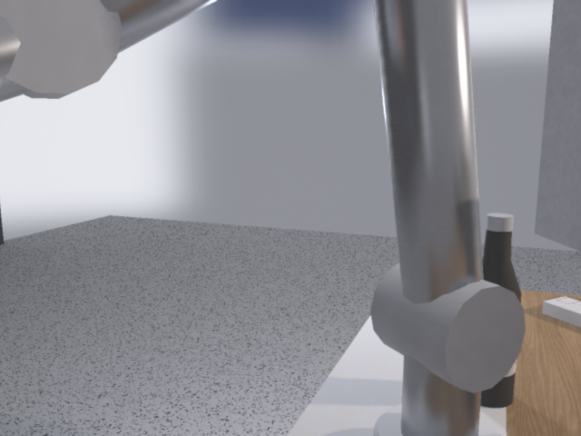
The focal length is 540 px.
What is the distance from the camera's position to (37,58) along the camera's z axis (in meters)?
0.37

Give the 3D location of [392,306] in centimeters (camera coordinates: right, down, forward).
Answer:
(9.7, 8.4, 51.0)

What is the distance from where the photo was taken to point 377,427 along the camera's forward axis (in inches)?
21.47

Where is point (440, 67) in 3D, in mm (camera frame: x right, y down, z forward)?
(118, -118, 421)

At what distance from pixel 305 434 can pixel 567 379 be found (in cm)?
37.8

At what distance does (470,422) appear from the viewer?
500 millimetres

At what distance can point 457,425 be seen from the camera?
494 millimetres

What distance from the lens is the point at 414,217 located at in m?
0.46

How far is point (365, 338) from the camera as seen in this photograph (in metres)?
0.85

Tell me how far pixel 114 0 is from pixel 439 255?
1.066 ft

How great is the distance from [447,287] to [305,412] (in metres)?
0.27

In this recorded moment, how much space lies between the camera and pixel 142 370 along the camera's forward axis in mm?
2537

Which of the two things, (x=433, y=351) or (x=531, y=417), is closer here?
(x=433, y=351)

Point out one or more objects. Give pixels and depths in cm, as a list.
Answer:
- box [579,314]: 89.5 cm

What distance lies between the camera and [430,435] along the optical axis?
0.50 meters

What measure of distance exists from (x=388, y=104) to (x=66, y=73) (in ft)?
0.83
